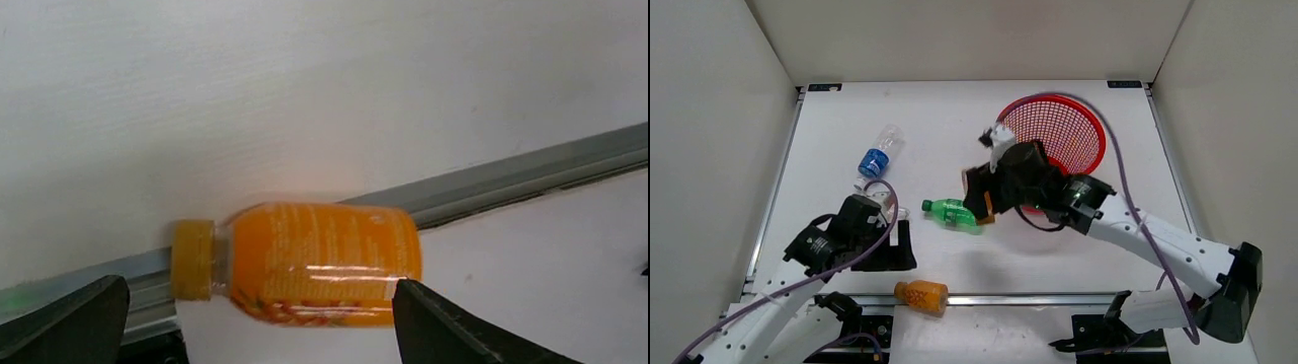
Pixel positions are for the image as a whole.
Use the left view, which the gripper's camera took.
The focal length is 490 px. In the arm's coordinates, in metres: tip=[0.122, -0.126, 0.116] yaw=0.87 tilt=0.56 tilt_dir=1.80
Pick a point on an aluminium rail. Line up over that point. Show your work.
Aluminium rail: pixel (533, 173)
Going straight down, the gripper lands at: (189, 179)
Gap right in the image ≈ 0.222 m
Gap up in the image ≈ -0.021 m
Image right, in the arm's axes = (cos(yaw), sin(yaw)) = (cos(0.87), sin(0.87)) = (0.645, 0.764)
Image up, in the arm's axes = (-sin(yaw), cos(yaw)) = (-0.764, 0.645)
Move = gap right × image right + gap up × image up = 0.222 × (0.645, 0.764) + (-0.021) × (-0.764, 0.645) = (0.159, 0.156) m
Goal = tip + move = (0.122, -0.126) + (0.159, 0.156) = (0.281, 0.030) m
Length of the move = √(0.159² + 0.156²) = 0.223 m
Lined up to begin with (within 0.02 m)? 0.223 ≥ 0.02, so no
